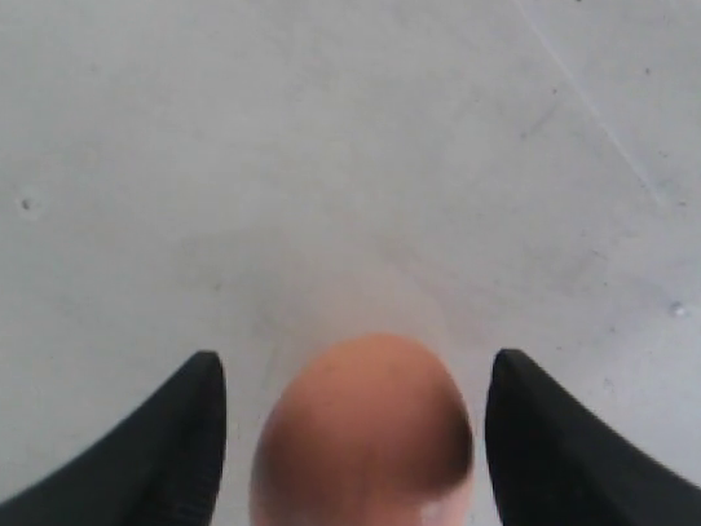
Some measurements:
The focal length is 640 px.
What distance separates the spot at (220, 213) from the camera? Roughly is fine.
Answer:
153 mm.
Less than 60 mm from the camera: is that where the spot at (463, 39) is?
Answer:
No.
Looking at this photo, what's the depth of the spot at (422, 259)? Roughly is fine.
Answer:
151 mm.
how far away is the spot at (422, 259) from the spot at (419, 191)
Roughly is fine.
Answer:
16 mm.
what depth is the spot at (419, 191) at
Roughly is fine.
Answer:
147 mm.
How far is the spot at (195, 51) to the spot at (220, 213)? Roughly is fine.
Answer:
38 mm.
